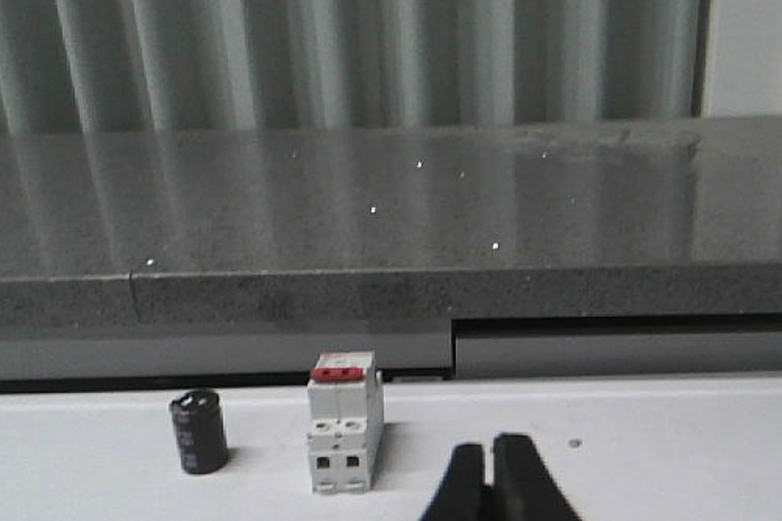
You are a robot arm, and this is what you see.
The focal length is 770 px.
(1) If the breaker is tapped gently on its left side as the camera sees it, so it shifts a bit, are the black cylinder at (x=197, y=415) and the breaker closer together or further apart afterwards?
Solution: Further apart
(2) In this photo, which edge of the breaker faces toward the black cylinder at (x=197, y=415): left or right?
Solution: Left
